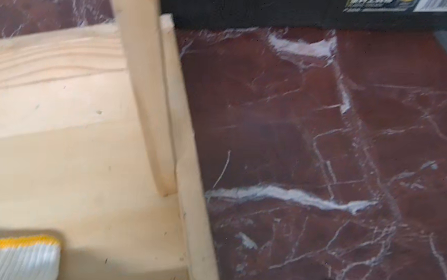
(1) The surface at column 2, row 85 is how far from the camera?
Solution: Looks like 305mm.
(2) Let me check the distance from the surface at column 247, row 84 to the surface at column 52, row 239.
Solution: Around 213mm.
(3) What is the depth value of the surface at column 247, row 84?
Solution: It's about 340mm away.
(4) Along the viewing direction, how far away is the surface at column 418, row 261?
Solution: 282mm, roughly.
(5) What's the difference between how far the surface at column 356, row 36 is and how far the surface at column 203, row 104 is from the camera?
Solution: Looks like 50mm.
